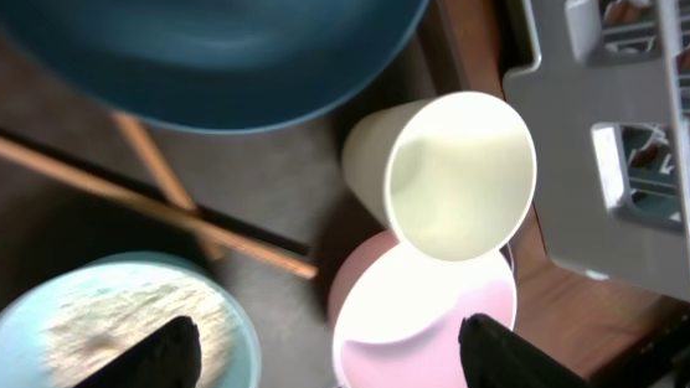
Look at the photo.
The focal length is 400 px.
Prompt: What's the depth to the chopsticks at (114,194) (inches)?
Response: 7.9

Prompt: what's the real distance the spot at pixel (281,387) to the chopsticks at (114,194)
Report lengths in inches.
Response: 6.3

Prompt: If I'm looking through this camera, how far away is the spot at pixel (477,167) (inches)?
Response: 8.3

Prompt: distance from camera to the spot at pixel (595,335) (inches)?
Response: 14.1

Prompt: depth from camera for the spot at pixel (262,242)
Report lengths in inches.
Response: 9.3

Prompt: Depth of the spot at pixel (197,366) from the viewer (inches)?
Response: 3.7

